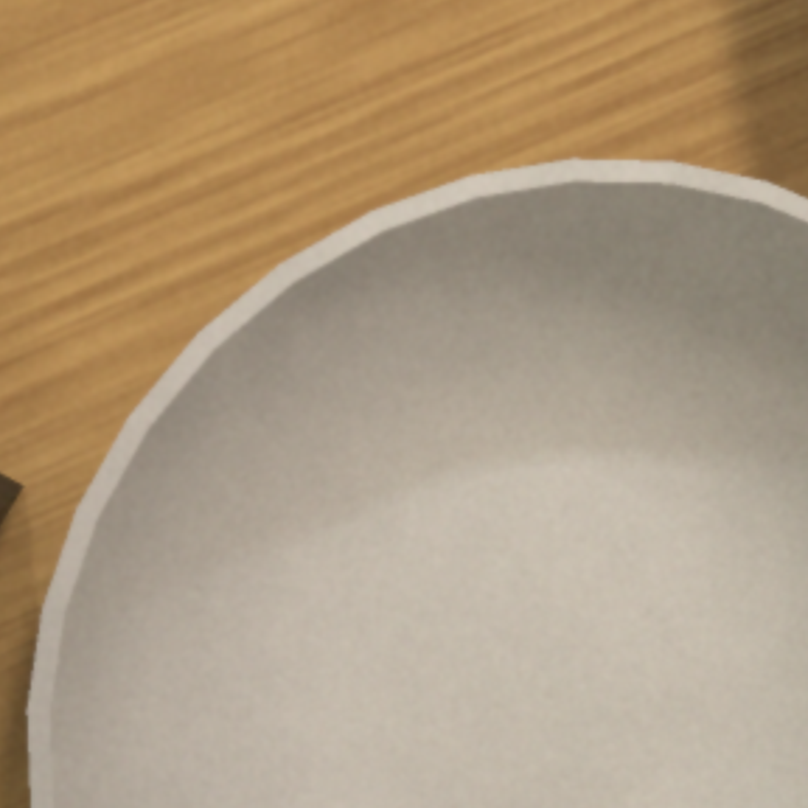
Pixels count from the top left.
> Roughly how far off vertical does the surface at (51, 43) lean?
~90°
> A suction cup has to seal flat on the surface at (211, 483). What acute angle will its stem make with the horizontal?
~43°
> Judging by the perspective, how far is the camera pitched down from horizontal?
~79°
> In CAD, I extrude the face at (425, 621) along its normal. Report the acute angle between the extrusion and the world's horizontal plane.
~90°
